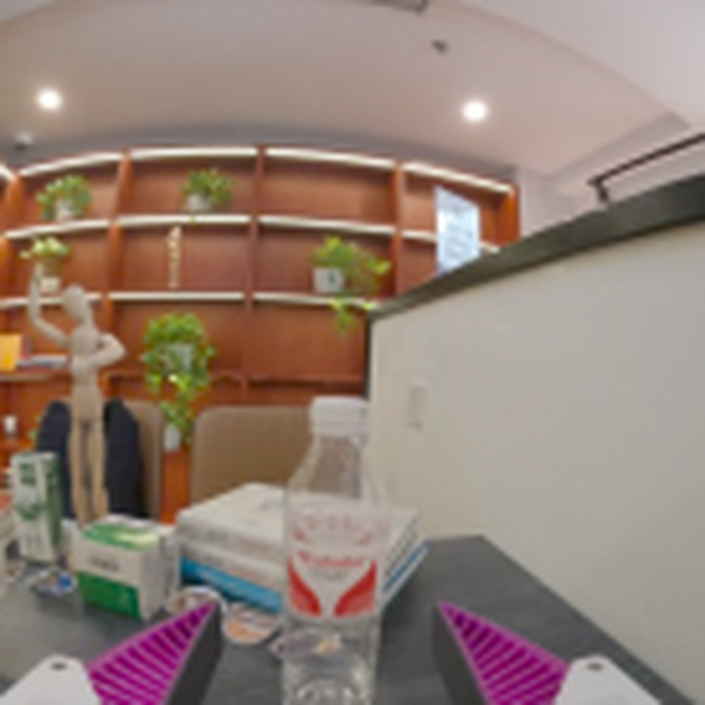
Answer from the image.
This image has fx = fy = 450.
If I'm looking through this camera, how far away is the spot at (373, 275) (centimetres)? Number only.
244.3
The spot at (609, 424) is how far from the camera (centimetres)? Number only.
40.4
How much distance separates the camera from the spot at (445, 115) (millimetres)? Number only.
2178
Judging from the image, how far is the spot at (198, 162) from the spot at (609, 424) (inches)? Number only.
101.7
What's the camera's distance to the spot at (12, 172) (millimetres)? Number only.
1979
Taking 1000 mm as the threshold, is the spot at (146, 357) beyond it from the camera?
Yep.
